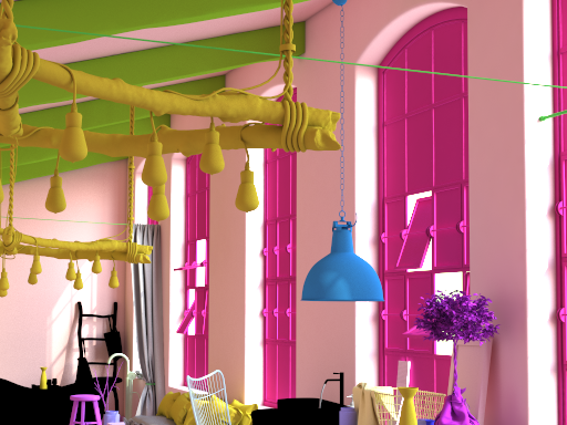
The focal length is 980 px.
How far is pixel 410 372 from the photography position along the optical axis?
7149 mm

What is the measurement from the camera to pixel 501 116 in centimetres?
593

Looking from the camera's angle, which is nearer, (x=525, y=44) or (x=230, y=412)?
(x=525, y=44)

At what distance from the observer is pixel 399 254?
7.24 m

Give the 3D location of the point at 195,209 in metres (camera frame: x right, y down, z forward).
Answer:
(-1.07, -0.03, 11.90)

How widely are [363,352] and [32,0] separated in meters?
3.60

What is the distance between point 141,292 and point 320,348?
4644 millimetres

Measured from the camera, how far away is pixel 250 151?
9.80 m

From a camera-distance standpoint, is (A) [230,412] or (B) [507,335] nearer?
(B) [507,335]

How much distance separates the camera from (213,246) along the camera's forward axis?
10.6 meters

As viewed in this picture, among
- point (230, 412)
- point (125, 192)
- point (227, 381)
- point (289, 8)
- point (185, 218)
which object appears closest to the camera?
point (289, 8)

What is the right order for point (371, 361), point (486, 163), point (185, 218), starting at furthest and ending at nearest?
point (185, 218) > point (371, 361) > point (486, 163)

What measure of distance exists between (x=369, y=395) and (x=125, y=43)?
329cm

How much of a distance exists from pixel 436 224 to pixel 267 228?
306 cm

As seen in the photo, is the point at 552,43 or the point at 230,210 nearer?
the point at 552,43

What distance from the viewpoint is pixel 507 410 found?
573 cm

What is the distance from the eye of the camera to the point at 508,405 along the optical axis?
18.8ft

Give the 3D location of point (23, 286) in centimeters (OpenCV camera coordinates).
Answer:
(-364, 103, 1350)

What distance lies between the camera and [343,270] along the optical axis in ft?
20.1

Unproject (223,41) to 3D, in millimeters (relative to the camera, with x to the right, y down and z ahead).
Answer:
(-509, -1430, 8260)

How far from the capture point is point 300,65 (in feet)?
28.3

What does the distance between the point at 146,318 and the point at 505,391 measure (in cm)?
725

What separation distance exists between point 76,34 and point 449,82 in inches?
103
